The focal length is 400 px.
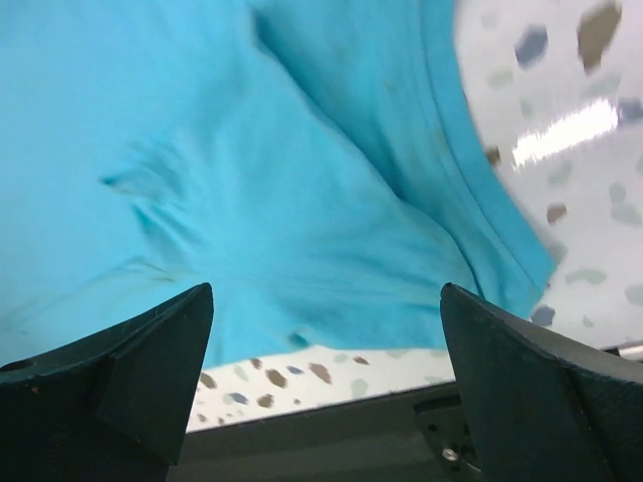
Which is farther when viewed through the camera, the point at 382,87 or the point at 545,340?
the point at 382,87

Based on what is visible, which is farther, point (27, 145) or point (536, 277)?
point (27, 145)

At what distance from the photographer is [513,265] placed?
0.707 ft

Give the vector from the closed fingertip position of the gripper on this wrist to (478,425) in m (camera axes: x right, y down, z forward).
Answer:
(0.044, 0.033, -0.037)

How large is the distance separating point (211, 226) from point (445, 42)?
0.590 feet

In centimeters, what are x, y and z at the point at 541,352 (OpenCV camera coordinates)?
(4.4, 2.2, 8.2)

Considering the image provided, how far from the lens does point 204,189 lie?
0.259 meters

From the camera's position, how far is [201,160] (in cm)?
25.0

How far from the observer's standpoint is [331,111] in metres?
0.214

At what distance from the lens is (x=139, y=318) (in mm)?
106

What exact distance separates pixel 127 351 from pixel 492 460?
0.312 ft

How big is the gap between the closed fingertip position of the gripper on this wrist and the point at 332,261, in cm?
10.5

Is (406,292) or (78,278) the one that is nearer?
(406,292)

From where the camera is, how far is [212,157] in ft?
0.812

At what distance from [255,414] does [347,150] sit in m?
0.242

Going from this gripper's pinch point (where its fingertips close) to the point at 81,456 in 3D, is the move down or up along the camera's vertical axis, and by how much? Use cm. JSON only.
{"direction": "down", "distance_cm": 2.1}

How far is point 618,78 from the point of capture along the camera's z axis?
6.78 inches

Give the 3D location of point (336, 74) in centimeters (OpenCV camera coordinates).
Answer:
(0.3, -9.0, 20.5)

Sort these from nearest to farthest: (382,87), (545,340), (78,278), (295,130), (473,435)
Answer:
(545,340) → (473,435) → (382,87) → (295,130) → (78,278)

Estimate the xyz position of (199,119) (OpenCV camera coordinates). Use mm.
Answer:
(-79, -77, 239)

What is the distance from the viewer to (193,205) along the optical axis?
267 mm

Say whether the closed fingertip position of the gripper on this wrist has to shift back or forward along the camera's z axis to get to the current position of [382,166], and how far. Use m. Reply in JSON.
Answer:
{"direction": "forward", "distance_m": 0.068}

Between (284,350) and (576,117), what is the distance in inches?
9.22

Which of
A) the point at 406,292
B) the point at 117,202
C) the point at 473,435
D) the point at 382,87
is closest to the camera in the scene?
the point at 473,435

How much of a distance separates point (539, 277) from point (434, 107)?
10.8 cm

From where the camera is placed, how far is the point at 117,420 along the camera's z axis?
8.2cm

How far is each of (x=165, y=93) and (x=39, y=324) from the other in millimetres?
285
